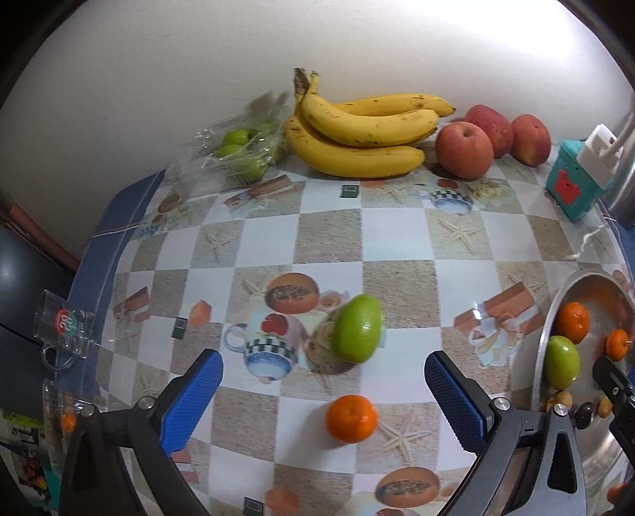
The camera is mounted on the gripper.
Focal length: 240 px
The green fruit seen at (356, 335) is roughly 3 centimeters across.
